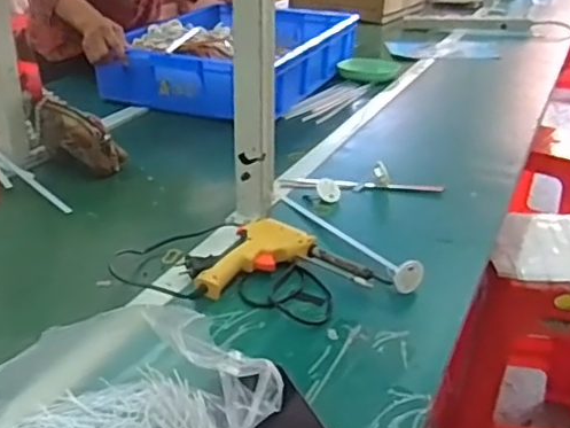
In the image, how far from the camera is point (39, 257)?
34.59 inches

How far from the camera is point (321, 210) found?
1017mm

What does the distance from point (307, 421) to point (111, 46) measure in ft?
3.447

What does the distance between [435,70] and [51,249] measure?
1.302 m

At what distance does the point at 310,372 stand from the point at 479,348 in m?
0.855

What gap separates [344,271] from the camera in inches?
31.72

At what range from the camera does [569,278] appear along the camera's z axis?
1347 mm

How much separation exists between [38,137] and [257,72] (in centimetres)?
46.4

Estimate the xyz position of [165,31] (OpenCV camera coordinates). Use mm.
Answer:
(-281, -429, 1597)

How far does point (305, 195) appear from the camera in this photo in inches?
40.90

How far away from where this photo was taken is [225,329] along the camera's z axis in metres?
0.731

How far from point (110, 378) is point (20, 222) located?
497 mm

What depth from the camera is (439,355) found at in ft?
2.320

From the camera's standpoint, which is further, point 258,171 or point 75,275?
point 258,171

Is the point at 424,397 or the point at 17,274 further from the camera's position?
the point at 17,274

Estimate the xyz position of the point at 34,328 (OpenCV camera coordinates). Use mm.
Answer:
(-277, 127, 738)

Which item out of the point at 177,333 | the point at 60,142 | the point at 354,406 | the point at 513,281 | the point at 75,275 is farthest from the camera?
the point at 513,281

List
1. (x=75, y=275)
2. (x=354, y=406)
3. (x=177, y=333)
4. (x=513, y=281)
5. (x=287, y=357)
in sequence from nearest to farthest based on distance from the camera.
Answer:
(x=177, y=333), (x=354, y=406), (x=287, y=357), (x=75, y=275), (x=513, y=281)

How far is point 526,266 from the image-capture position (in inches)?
56.57

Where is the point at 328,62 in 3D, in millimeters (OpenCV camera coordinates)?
(108, -378, 1719)

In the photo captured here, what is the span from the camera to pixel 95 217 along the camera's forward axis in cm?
97.9

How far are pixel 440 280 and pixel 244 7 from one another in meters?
0.415
